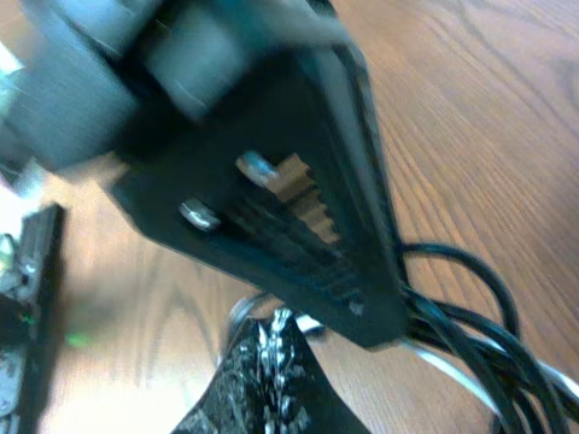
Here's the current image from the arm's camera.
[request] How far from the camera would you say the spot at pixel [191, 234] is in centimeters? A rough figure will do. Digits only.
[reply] 10
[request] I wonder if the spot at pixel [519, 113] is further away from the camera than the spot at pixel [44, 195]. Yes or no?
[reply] no
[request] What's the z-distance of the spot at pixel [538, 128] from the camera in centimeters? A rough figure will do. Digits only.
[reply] 39
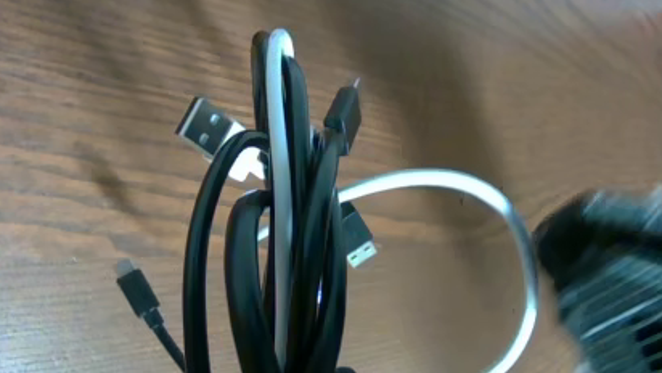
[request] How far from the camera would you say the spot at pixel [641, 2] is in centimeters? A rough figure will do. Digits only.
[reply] 74
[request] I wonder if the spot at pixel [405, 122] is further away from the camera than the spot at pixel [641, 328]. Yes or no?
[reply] yes
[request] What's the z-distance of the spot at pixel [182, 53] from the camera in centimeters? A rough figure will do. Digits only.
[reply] 29
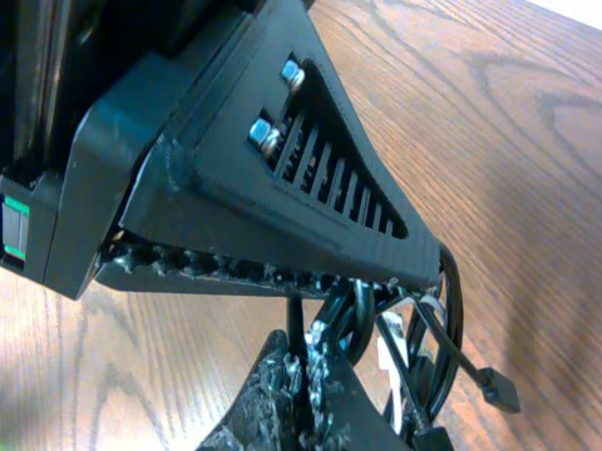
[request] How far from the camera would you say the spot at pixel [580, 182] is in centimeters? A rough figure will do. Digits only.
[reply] 32
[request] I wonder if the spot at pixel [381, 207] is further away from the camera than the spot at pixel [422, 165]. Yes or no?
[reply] no
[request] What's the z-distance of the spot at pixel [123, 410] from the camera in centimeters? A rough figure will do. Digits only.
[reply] 34
